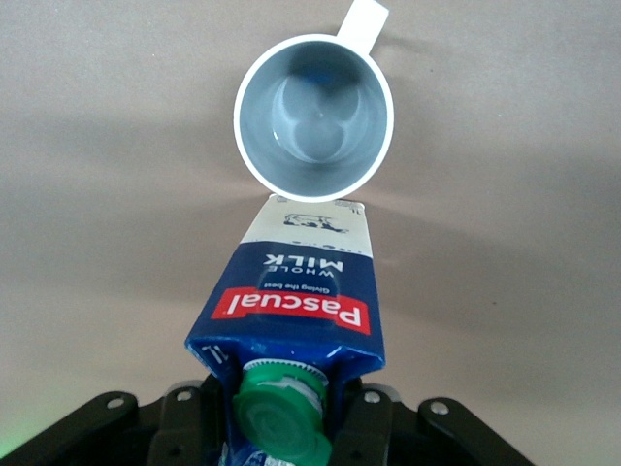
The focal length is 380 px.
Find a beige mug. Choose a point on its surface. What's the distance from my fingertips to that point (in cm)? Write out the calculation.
Where the fingertips would meet: pixel (289, 379), depth ≈ 16.4 cm
Beige mug: pixel (314, 116), depth ≈ 27.7 cm
Ahead = object depth - fingertip depth = 27.7 - 16.4 = 11.3 cm
Right of the fingertips ≈ 1.1 cm
Down from the fingertips ≈ -15.1 cm
Distance = sqrt(ahead^2 + right^2 + down^2) = sqrt(11.3^2 + 1.1^2 + (-15.1)^2) = 18.9 cm
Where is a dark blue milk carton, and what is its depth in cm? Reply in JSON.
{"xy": [296, 291], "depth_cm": 13.7}
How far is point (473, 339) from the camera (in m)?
0.340
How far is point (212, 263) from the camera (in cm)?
32.9
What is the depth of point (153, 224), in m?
0.319
